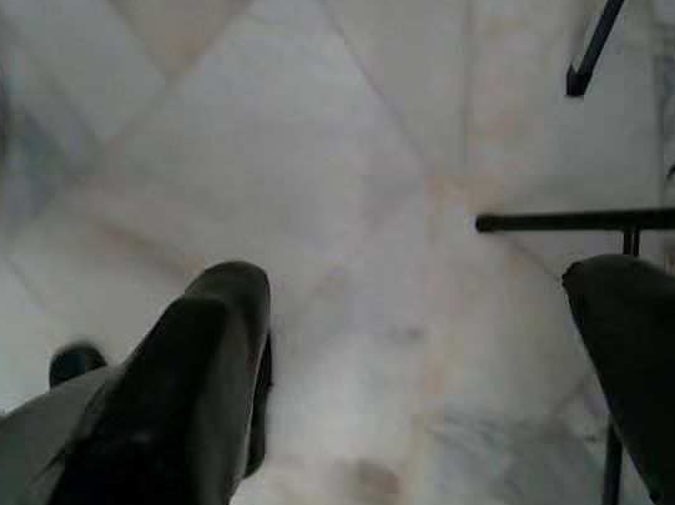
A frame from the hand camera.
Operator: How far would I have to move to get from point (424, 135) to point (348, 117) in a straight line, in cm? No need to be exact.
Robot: 10 centimetres
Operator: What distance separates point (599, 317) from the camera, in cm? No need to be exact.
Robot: 9 centimetres
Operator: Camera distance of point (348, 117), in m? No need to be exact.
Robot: 0.62 metres
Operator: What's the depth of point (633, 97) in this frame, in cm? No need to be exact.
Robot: 62 centimetres
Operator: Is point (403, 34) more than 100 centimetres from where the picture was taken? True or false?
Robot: False
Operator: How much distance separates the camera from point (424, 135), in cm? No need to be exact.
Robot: 62 centimetres
